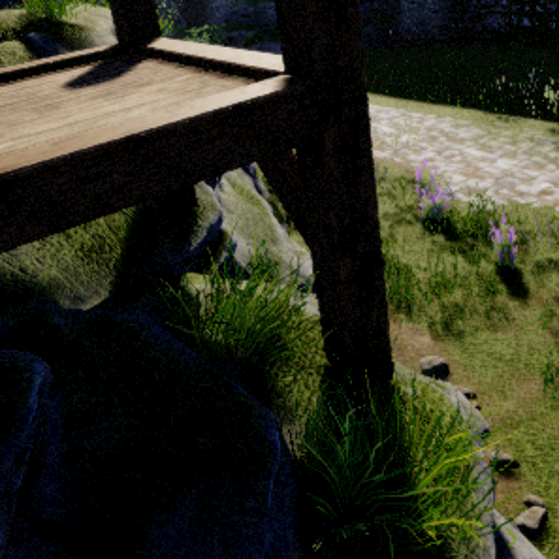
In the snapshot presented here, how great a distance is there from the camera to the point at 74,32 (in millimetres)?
6623

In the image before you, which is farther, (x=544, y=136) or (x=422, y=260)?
(x=544, y=136)

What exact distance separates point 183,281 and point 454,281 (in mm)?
4145

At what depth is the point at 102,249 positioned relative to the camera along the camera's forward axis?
213 inches

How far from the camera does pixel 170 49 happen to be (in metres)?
4.71

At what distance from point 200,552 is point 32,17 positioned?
6.21 meters

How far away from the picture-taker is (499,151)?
486 inches

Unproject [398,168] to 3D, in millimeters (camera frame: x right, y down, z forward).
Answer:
(2457, -2374, 12255)

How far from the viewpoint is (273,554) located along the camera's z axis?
3151 millimetres

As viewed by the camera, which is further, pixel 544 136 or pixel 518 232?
pixel 544 136

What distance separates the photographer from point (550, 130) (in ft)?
42.7

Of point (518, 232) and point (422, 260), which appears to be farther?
point (518, 232)

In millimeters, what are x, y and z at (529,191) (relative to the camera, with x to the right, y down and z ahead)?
(4421, -1628, 10498)

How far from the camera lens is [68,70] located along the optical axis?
201 inches

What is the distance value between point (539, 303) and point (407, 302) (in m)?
1.63

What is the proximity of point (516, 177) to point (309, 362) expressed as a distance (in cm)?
831

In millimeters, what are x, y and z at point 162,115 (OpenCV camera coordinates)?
(-583, -830, 2907)

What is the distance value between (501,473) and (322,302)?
289 cm

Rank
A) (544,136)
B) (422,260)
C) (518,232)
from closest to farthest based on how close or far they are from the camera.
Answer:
(422,260) < (518,232) < (544,136)

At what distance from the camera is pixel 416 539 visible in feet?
11.5

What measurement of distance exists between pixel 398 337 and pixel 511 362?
1318mm

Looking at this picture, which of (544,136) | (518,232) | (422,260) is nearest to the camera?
(422,260)

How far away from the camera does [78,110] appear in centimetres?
366
